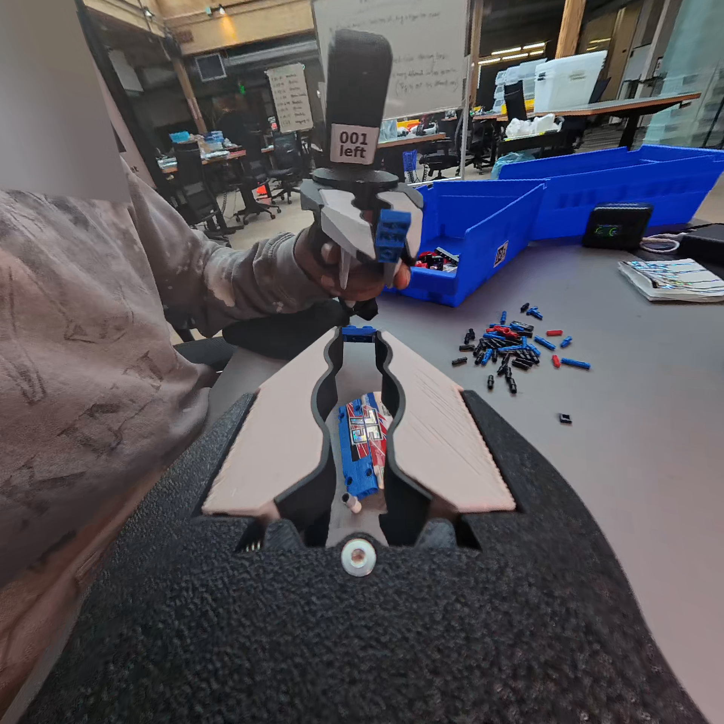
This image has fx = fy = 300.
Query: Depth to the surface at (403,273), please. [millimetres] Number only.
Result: 236
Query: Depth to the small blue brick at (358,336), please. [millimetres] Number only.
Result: 145
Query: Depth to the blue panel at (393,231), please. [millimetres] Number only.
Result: 160
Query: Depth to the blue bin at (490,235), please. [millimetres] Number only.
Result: 388
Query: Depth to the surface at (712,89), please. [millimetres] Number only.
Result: 3612
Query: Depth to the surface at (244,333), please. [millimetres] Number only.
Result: 393
